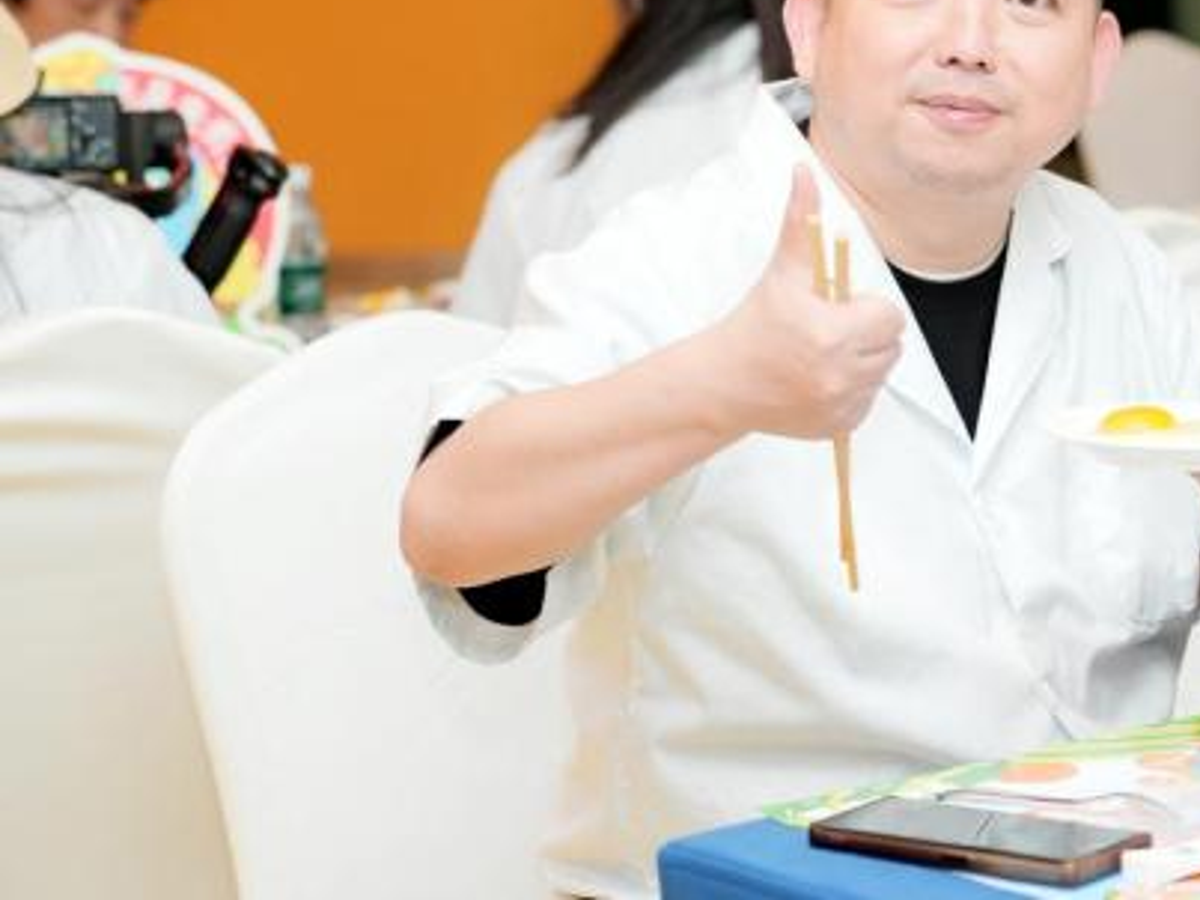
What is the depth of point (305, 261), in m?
4.070
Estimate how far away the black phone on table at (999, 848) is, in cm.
166.0
